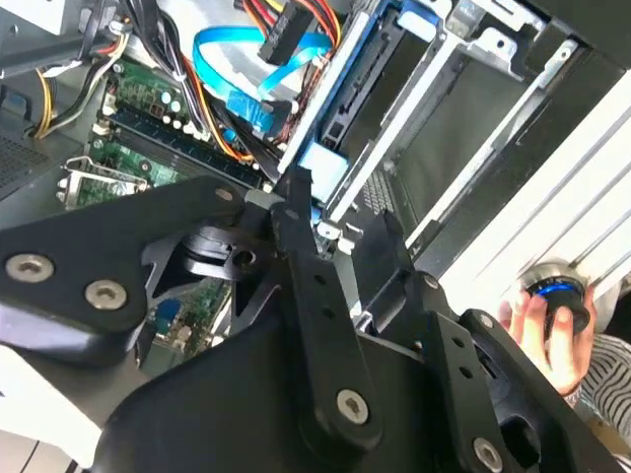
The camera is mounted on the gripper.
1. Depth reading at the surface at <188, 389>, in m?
Roughly 0.061 m
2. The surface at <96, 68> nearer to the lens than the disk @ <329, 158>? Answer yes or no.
No
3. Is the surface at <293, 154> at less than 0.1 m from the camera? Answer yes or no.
No
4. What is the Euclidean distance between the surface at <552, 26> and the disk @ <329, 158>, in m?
Roughly 0.108 m
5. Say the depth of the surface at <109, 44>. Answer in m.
Roughly 0.284 m
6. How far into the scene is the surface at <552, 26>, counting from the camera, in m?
Roughly 0.159 m
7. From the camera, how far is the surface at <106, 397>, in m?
Roughly 0.061 m
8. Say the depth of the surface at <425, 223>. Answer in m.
Roughly 0.210 m
